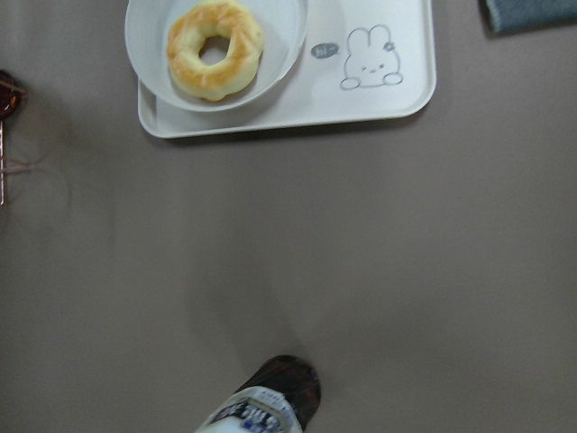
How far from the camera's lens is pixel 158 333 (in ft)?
1.440

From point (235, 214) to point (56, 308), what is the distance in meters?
0.235

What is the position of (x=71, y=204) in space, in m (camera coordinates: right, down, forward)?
(-0.249, -0.012, 0.476)

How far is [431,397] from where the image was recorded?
0.376 meters

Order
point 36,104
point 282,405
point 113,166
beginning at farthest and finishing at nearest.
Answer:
point 36,104 > point 113,166 > point 282,405

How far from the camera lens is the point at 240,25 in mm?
409

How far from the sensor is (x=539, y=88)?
1.237 ft

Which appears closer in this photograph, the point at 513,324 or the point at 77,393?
the point at 513,324

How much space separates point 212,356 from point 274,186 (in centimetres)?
18.4

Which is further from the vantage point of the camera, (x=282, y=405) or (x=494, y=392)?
(x=494, y=392)

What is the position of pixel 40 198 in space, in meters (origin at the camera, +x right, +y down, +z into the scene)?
(-0.291, -0.020, 0.486)

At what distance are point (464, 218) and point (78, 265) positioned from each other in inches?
16.10

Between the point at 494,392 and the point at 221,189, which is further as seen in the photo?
the point at 221,189

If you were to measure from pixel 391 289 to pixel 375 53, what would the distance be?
0.753 ft

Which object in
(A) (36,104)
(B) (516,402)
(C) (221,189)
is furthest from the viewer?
(A) (36,104)

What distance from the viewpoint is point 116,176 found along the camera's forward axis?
46.6 cm

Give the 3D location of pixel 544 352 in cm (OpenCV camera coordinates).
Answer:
(22.0, 11.8, 35.9)

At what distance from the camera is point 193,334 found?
1.411 feet

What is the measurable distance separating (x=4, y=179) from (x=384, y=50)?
1.513 feet

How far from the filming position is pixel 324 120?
1.342ft

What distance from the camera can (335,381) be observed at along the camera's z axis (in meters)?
0.395

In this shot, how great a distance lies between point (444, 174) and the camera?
38.9cm

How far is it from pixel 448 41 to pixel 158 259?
0.365 meters
